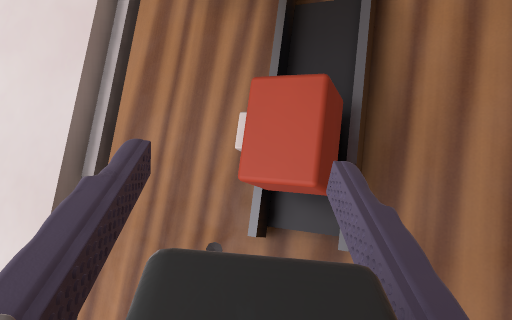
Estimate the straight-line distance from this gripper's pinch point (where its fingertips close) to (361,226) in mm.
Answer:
63

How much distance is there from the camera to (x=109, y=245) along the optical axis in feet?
0.38

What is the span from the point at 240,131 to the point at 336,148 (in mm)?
75

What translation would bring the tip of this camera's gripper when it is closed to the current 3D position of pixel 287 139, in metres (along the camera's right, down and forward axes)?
(0.028, -0.017, 0.088)

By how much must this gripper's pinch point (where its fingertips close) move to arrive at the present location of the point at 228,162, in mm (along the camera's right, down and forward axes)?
(-21, -1, 207)

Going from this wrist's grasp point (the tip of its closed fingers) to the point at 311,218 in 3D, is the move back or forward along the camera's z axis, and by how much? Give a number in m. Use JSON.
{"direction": "forward", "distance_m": 0.154}

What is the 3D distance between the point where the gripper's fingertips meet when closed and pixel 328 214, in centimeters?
16.9

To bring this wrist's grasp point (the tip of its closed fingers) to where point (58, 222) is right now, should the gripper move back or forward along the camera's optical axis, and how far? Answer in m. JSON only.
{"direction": "back", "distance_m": 0.067}

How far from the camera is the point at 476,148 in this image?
0.942ft

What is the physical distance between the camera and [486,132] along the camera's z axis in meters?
0.29

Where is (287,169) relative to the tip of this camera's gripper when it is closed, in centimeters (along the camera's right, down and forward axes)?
(2.8, 0.3, 8.4)

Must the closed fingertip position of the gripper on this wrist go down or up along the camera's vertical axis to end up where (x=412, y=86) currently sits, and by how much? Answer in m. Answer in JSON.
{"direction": "up", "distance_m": 0.066}

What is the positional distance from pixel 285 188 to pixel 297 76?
0.268 feet

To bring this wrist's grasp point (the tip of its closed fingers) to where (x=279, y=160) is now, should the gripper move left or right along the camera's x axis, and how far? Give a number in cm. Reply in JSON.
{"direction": "right", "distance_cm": 2.3}

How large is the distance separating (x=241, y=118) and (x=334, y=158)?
0.08m

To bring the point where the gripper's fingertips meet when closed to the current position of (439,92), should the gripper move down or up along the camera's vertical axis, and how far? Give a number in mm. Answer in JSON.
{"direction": "up", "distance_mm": 59}

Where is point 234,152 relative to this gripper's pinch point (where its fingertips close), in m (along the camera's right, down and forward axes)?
(-0.015, -0.011, 0.206)

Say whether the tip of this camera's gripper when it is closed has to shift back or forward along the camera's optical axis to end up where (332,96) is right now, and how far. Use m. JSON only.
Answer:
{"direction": "forward", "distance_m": 0.098}

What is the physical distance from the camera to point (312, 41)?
1.171 feet

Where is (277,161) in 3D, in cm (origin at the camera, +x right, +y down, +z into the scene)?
(1.5, 0.1, 25.7)
